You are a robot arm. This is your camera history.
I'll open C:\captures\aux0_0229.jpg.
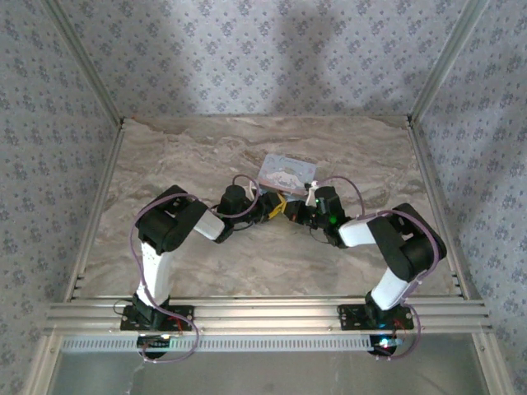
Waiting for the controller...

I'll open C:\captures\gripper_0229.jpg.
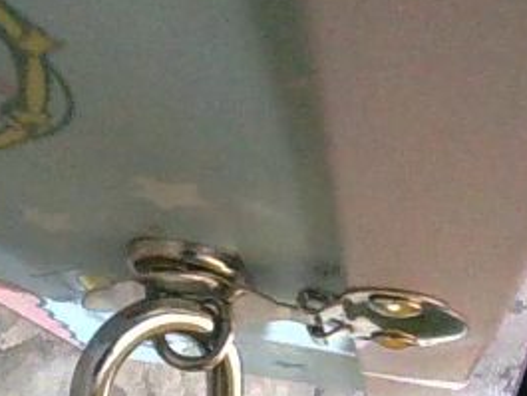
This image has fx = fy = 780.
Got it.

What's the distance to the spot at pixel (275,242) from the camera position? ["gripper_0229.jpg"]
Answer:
around 3.1 inches
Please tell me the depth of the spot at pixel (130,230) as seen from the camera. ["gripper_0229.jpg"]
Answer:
around 3.2 inches
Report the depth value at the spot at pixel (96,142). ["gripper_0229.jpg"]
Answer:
around 2.5 inches
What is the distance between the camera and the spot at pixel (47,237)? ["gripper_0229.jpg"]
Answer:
around 3.5 inches
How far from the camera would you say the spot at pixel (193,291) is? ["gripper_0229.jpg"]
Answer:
around 3.6 inches
